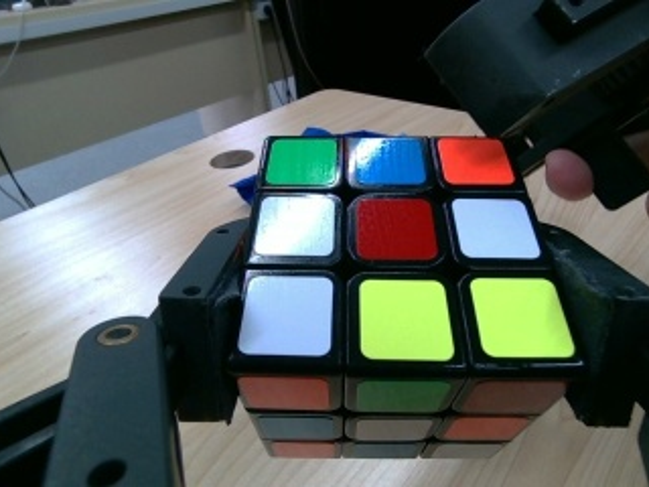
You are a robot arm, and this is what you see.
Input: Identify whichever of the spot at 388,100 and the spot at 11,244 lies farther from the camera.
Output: the spot at 388,100
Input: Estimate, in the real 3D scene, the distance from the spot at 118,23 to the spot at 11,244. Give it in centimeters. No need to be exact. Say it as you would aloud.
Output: one hundred thirty-one centimetres
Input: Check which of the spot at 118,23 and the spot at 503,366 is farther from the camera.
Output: the spot at 118,23
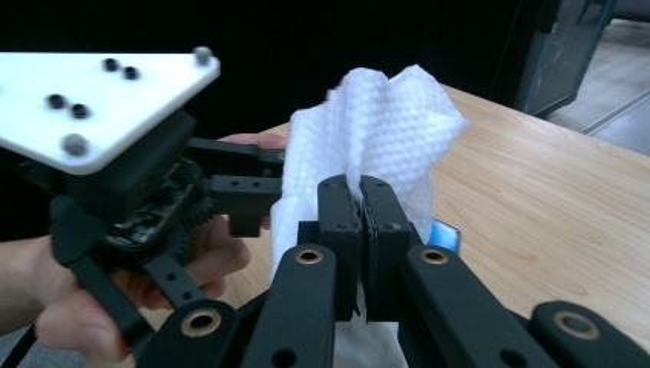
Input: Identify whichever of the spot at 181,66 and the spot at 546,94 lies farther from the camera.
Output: the spot at 546,94
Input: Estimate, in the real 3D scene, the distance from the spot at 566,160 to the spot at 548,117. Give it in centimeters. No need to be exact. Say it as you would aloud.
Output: one hundred sixty centimetres
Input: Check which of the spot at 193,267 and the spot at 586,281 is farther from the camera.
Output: the spot at 586,281
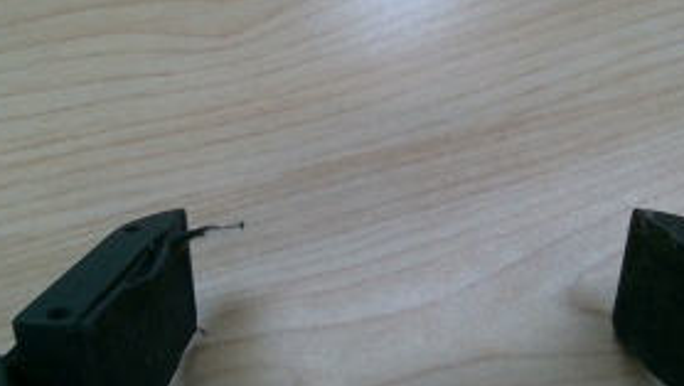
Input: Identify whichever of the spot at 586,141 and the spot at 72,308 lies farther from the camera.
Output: the spot at 586,141
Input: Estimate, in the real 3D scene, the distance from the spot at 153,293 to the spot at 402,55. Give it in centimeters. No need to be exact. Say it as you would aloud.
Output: nine centimetres
